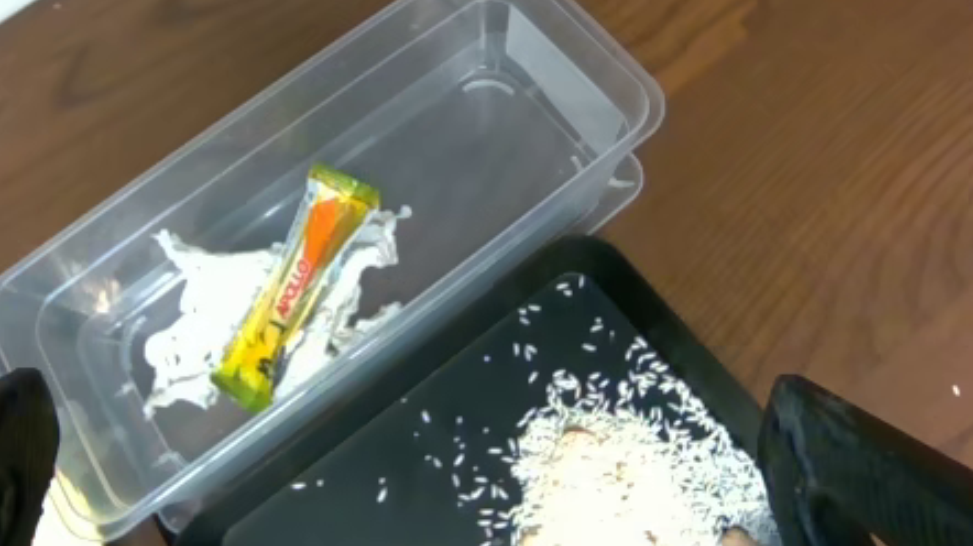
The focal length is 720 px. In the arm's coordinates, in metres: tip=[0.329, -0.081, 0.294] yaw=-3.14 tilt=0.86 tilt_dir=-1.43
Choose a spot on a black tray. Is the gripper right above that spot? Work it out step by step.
Black tray: pixel (320, 529)
Where the gripper would land: (491, 481)
Offset right in the picture ≈ -0.089 m
Offset up in the picture ≈ -0.024 m
Picture right, in the arm's axes = (cos(yaw), sin(yaw)) = (cos(-3.14), sin(-3.14)) = (-1.000, -0.002)
Picture up, in the arm's axes = (-sin(yaw), cos(yaw)) = (0.002, -1.000)
Move = offset right · picture right + offset up · picture up = -0.089 · (-1.000, -0.002) + (-0.024) · (0.002, -1.000) = (0.089, 0.024) m
Target = tip + move = (0.329, -0.081) + (0.089, 0.024) = (0.418, -0.057) m
Distance to move = √(0.089² + 0.024²) = 0.092 m
Lined up (within 0.02 m)? 0.092 ≥ 0.02, so no
